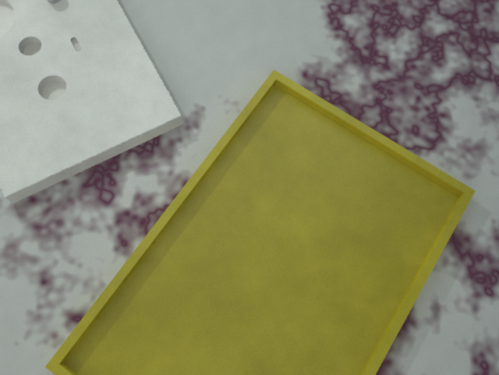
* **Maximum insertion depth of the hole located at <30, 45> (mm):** 8
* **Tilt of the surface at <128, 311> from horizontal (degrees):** 0
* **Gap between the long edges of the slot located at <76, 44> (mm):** 4
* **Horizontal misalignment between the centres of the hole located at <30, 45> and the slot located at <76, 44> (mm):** 32
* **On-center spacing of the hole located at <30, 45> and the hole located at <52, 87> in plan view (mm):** 39
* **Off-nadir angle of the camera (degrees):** 19
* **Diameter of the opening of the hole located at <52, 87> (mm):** 19
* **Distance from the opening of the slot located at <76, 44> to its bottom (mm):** 3
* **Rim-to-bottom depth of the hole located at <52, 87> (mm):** 7
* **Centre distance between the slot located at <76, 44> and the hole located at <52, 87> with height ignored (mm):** 37
